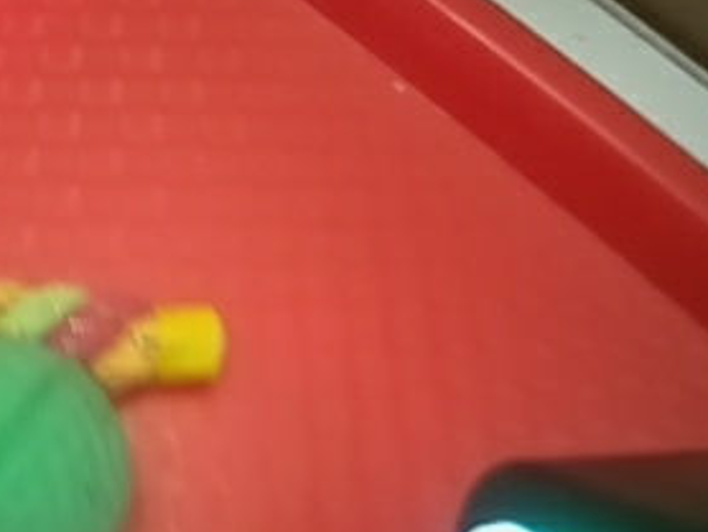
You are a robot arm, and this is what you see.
The surface at [683, 204] is at a depth of 17.3 cm.
The surface at [589, 444] is at a depth of 16.6 cm.
The surface at [413, 464] is at a depth of 15.5 cm.
The surface at [189, 82] is at a depth of 17.0 cm.
The surface at [370, 372] is at a depth of 15.8 cm.
